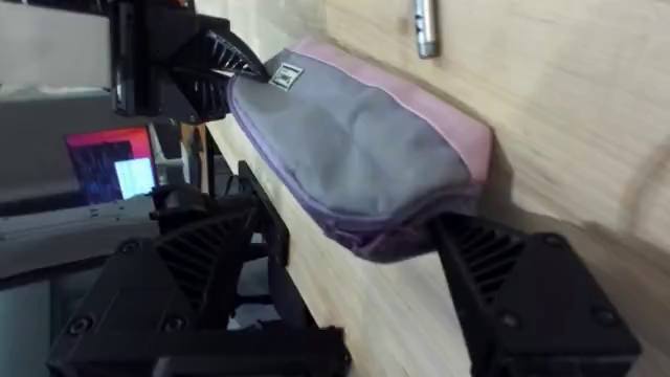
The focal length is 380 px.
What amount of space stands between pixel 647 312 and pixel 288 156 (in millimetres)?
174

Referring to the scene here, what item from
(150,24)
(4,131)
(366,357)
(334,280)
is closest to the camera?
(150,24)

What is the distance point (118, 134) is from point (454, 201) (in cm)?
211.2

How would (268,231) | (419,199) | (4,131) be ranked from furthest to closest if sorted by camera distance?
(4,131), (268,231), (419,199)

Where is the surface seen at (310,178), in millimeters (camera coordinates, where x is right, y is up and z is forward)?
(-15, 2, 197)

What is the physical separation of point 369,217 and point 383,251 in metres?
0.020

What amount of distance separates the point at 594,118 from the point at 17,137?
3.484 m

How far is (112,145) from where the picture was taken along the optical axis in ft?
6.378

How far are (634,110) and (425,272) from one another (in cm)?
16.5

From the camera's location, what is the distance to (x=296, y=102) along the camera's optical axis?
0.253 m

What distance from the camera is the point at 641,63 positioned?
14.0 centimetres

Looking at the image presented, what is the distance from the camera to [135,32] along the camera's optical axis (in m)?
0.304

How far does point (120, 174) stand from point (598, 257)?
2245mm

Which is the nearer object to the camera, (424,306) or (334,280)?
(424,306)

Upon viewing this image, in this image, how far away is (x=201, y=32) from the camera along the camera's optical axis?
0.299 metres

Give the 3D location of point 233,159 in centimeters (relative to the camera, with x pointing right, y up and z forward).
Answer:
(-19.6, 4.3, 71.2)

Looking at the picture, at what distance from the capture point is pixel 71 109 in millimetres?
2937

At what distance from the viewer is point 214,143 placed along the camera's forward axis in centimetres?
169.6

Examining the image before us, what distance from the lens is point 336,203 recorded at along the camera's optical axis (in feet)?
0.605

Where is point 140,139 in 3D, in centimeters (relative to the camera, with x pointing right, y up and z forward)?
(-103.4, 22.4, 199.1)

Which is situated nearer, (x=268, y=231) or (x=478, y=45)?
(x=478, y=45)

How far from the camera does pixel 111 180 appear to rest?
6.605ft

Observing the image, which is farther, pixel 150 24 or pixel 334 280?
pixel 334 280
